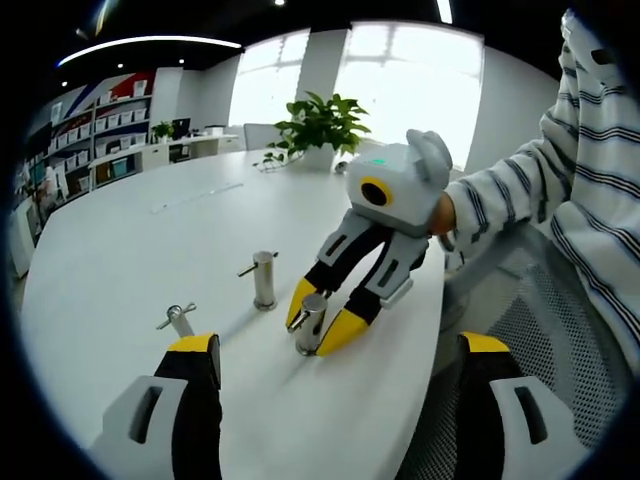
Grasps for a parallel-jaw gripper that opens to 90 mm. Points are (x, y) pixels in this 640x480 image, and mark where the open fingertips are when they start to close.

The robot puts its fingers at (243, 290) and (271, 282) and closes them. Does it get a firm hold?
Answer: No

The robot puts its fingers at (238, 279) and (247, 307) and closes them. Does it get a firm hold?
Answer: Yes

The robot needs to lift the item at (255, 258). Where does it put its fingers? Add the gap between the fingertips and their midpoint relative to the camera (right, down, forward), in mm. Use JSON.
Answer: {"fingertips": [[243, 279], [279, 290]], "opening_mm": 41, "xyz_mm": [-74, 40, 202]}

